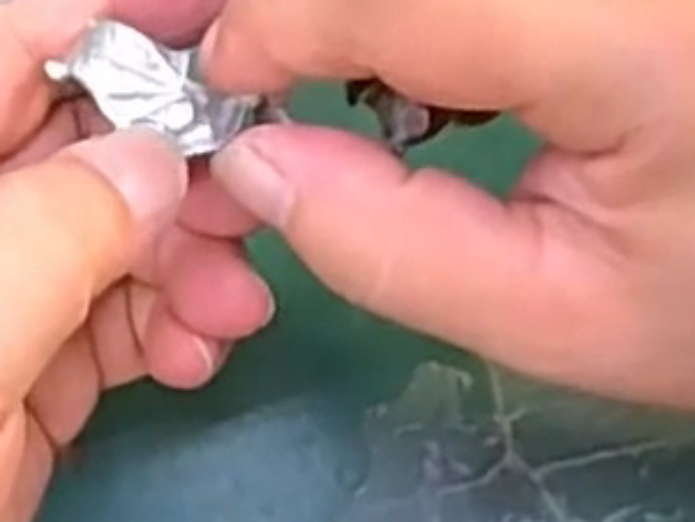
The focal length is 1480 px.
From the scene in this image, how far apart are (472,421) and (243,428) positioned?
1.83 inches

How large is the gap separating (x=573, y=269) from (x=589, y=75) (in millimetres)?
31

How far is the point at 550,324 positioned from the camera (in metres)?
0.214

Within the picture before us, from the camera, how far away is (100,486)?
298mm

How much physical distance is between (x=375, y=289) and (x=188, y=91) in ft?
0.130

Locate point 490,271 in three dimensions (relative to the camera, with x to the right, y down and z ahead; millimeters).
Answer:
(20, 2, 213)

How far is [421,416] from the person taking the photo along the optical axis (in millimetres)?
304

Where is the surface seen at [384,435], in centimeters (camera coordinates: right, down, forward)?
(0.7, 3.6, 30.3)

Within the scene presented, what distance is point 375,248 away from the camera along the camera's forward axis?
8.42 inches

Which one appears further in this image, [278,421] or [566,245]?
[278,421]

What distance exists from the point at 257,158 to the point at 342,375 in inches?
3.86

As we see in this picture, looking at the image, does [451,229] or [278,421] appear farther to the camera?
[278,421]

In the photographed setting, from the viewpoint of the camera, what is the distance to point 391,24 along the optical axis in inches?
7.69

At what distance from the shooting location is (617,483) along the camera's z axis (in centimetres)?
30.4

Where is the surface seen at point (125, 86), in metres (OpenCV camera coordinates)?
(-0.033, -0.026, 0.218)

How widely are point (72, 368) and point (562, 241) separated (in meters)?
0.086

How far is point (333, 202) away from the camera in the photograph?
0.700 feet

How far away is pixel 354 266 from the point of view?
0.215m

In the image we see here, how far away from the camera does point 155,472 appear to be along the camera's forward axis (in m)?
0.299

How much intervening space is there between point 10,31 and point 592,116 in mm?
89
